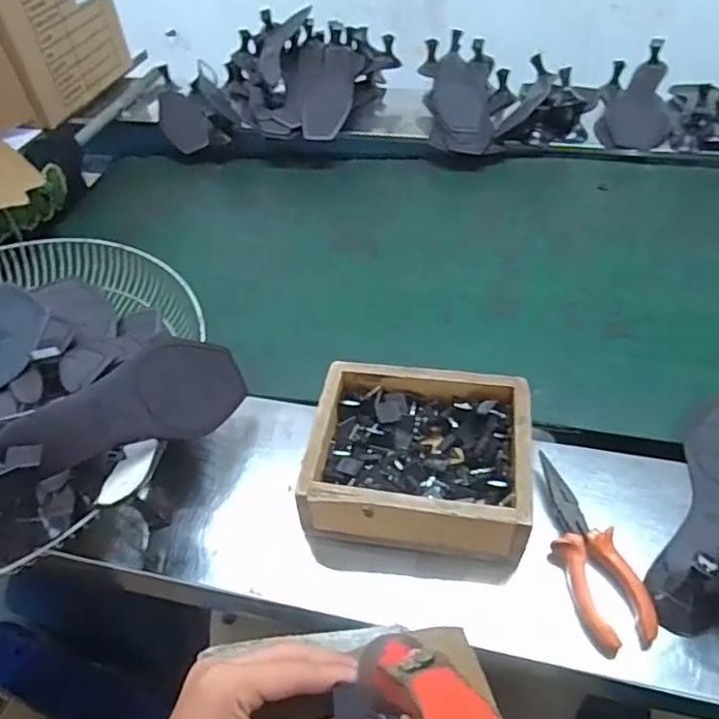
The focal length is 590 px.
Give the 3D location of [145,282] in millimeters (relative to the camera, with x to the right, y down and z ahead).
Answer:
(-245, -88, 675)

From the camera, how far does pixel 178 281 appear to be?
0.64 meters

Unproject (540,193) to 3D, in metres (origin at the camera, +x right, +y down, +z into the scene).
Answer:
(0.279, -0.255, 0.917)

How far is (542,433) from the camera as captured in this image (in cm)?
58.8

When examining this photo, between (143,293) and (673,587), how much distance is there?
58.7cm

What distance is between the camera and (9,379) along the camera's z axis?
497mm

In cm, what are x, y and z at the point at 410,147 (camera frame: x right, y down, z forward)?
(8.4, -35.2, 98.5)

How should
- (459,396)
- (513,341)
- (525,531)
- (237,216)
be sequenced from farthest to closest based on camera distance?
(237,216)
(513,341)
(459,396)
(525,531)

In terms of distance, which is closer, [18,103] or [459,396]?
[459,396]

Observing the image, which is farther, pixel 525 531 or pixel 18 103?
pixel 18 103

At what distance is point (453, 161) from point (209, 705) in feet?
2.84

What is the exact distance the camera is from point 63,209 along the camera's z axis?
1.00 metres

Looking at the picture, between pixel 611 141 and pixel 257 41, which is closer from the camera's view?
pixel 611 141

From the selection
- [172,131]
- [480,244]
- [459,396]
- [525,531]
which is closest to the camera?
[525,531]

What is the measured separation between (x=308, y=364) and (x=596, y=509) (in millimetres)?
348

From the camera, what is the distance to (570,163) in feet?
3.07

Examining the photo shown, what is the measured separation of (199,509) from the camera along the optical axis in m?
0.52

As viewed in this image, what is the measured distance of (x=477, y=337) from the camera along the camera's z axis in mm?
700

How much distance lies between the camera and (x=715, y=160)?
35.47 inches

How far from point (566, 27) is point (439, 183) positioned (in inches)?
41.62

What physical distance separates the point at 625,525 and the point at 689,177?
24.23 inches

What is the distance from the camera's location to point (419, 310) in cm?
74.5

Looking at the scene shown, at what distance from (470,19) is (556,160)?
3.341 feet
